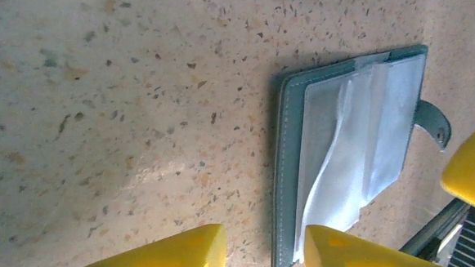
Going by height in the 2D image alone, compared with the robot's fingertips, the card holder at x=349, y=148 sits higher.
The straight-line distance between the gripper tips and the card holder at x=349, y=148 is 9 cm.
